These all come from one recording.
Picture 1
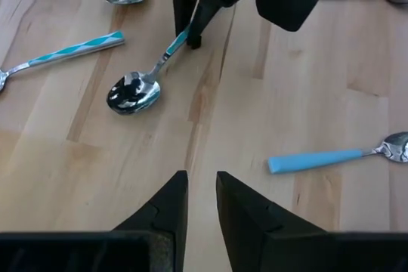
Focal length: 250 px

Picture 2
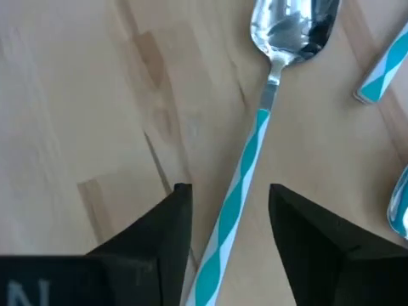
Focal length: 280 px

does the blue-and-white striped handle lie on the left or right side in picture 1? left
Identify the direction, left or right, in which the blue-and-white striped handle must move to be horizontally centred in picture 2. left
